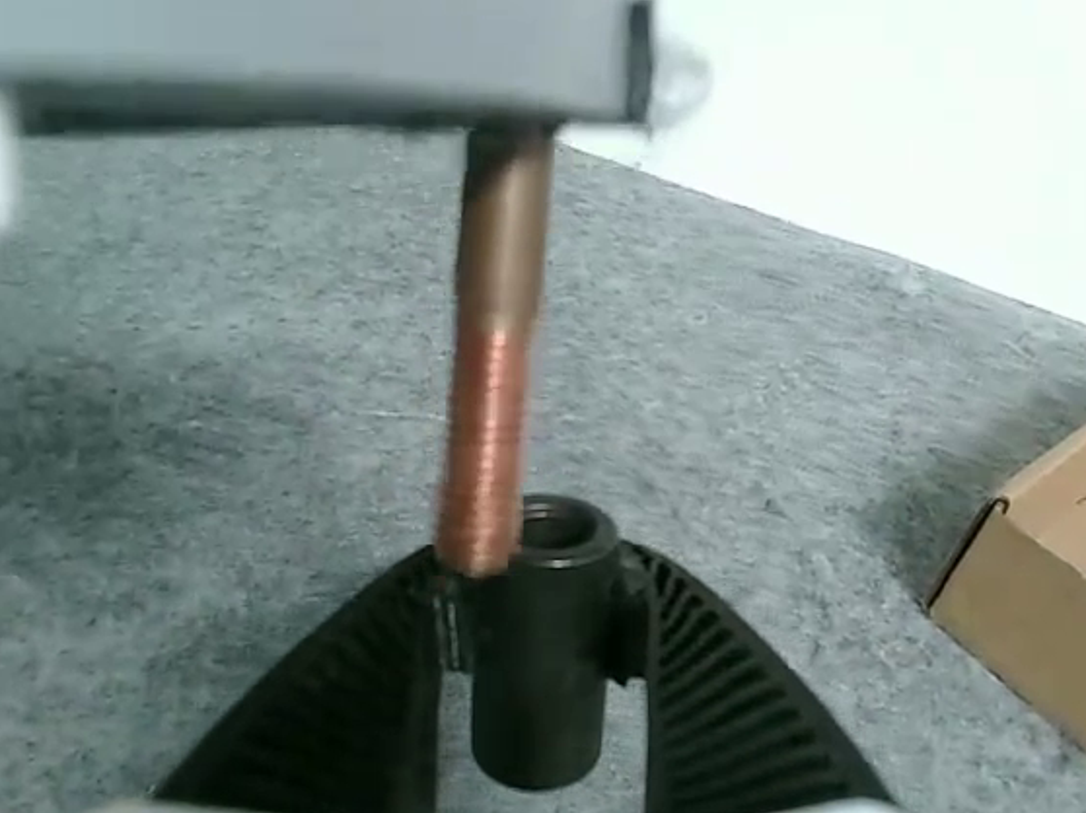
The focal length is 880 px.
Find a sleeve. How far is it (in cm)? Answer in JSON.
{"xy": [542, 670], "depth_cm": 11.8}
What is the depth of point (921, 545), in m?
0.290
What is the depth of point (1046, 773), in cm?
23.2
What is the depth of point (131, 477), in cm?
26.1
